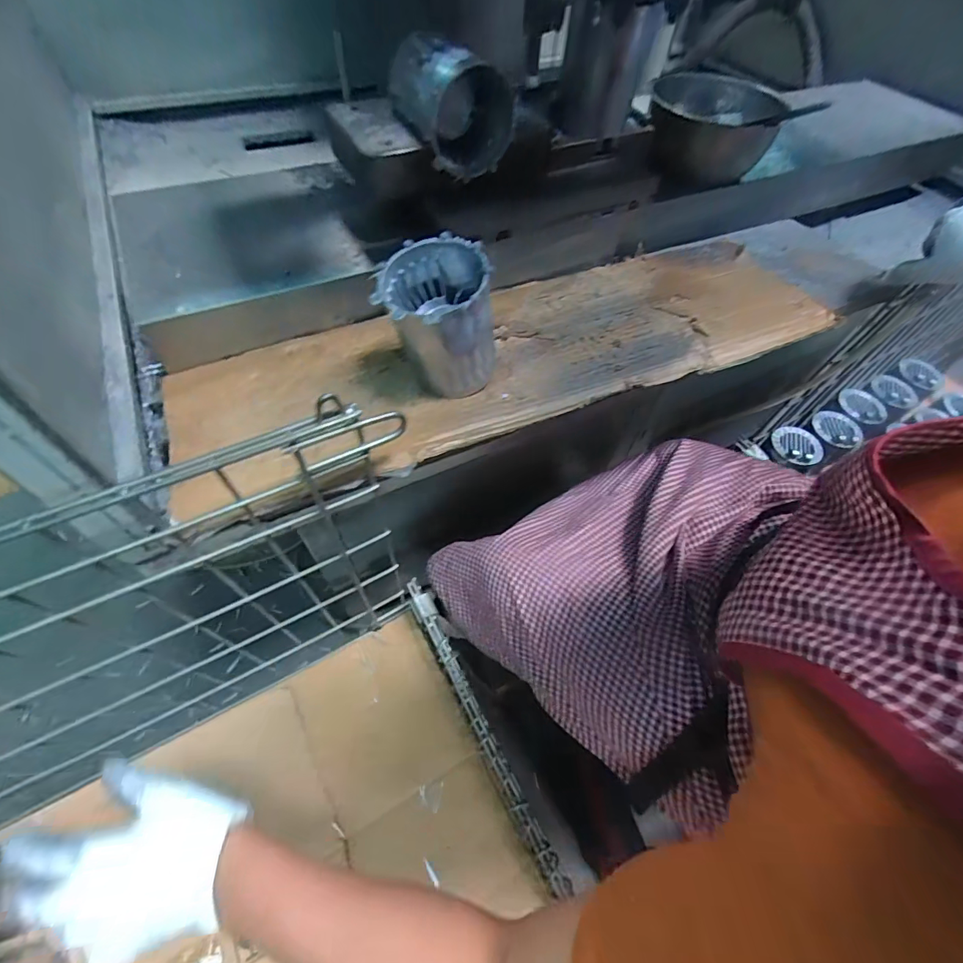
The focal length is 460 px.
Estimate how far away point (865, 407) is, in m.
0.87
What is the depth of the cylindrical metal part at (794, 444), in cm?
82.7
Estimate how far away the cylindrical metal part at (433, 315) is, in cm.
42.9
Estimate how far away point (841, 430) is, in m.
0.83
